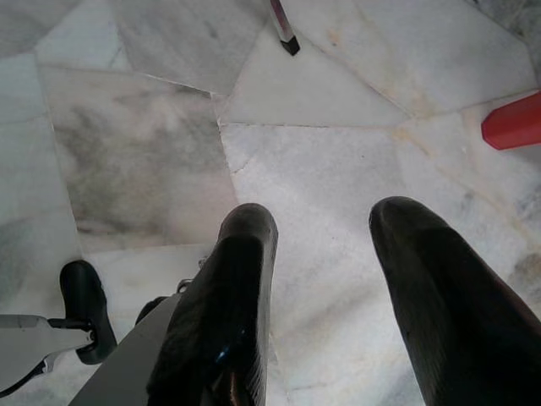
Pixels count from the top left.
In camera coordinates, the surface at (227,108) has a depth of 0.659 meters.
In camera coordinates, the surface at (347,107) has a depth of 0.668 meters.
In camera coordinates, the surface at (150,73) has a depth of 0.657 meters.
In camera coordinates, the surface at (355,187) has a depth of 0.666 meters.
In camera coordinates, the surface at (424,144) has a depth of 0.673 meters.
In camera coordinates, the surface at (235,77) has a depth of 0.661 meters.
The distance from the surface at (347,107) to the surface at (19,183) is 0.644 meters.
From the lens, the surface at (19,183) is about 0.647 meters away.
